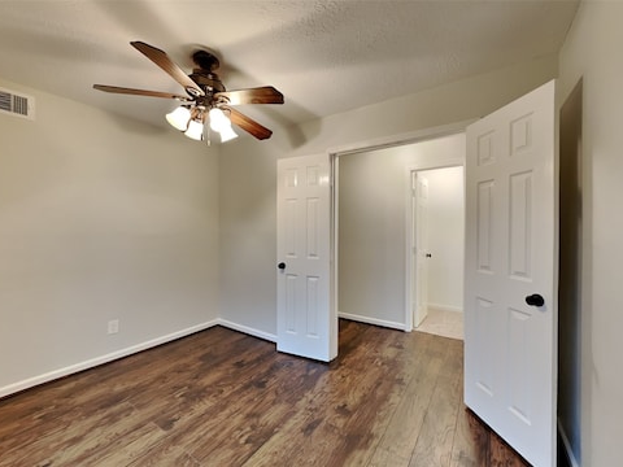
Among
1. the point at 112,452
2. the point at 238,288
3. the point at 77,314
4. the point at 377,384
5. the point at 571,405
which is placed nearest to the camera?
the point at 571,405

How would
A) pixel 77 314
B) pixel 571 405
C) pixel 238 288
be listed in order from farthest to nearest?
pixel 238 288 > pixel 77 314 > pixel 571 405

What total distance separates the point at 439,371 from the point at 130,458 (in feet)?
7.57

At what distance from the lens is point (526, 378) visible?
1.44 meters

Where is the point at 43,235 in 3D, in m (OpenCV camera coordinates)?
(-2.21, 0.02, 2.54)

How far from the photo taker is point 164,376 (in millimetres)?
2580

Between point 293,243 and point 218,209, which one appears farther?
point 218,209

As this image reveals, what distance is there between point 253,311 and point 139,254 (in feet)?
4.52

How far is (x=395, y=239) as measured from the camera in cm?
354

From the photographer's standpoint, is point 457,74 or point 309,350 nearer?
point 457,74

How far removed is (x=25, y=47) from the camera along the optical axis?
1.92 meters

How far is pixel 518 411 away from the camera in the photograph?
1.49 metres

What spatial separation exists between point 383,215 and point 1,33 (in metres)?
3.44

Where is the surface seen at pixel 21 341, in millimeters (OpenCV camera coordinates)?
(-2277, 858, 2435)

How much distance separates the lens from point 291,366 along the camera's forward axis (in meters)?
2.71

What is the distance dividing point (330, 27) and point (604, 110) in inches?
53.9

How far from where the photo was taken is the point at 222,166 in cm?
379

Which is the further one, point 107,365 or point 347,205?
point 347,205

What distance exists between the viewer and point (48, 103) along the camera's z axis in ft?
8.31

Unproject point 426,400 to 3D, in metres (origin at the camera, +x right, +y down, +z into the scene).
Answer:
(0.88, 1.26, 2.06)

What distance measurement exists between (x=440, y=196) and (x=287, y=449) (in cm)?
398

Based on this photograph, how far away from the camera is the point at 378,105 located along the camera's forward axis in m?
2.46

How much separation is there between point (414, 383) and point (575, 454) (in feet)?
3.55
